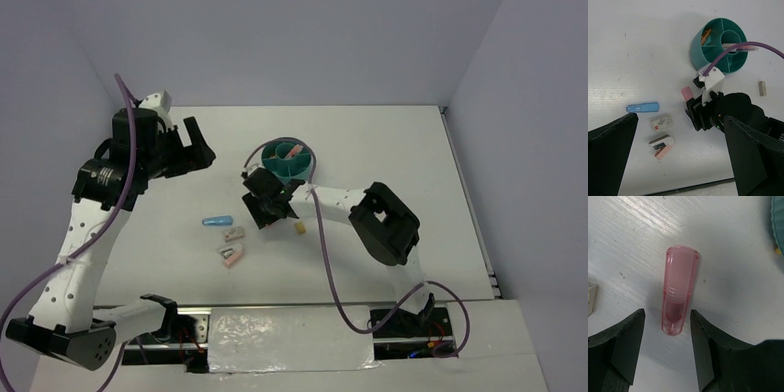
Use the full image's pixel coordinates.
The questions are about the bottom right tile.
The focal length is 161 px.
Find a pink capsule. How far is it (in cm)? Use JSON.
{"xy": [678, 290], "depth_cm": 14.7}
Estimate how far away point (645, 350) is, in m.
0.176
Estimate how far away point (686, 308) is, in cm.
15.6
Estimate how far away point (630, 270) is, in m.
0.150
